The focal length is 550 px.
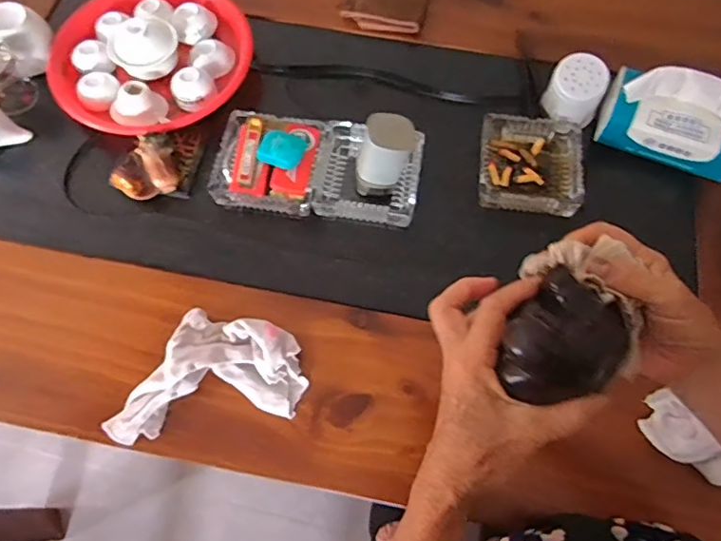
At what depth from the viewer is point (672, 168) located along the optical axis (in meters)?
0.661

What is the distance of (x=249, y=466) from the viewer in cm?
56.2

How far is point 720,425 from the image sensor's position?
0.374m

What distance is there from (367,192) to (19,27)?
1.588 ft

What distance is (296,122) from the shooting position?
26.81 inches

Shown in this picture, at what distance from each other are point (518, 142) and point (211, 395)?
1.538 feet

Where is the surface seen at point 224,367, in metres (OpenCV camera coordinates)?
(-0.138, 0.098, 0.574)

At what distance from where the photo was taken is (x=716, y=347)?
0.349 metres

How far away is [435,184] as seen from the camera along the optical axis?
660 millimetres

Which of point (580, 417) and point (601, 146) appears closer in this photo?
point (580, 417)

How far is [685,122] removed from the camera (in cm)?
62.4

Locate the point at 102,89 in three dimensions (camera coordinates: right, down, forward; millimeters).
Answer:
(-330, -232, 719)

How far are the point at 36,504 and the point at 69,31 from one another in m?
0.953

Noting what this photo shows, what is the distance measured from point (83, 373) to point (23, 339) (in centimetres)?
7.9

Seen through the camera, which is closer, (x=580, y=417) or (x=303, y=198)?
(x=580, y=417)

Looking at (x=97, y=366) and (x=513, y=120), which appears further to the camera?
(x=513, y=120)

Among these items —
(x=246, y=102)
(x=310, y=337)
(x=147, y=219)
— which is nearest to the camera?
(x=310, y=337)

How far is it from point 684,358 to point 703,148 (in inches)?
15.02

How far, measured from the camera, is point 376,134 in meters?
0.597

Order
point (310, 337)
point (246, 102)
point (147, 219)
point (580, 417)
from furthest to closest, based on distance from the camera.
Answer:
1. point (246, 102)
2. point (147, 219)
3. point (310, 337)
4. point (580, 417)

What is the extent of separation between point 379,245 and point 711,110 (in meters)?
0.416

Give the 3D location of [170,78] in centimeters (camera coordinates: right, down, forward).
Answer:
(-24.5, -24.9, 72.3)

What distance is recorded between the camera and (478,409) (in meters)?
0.323
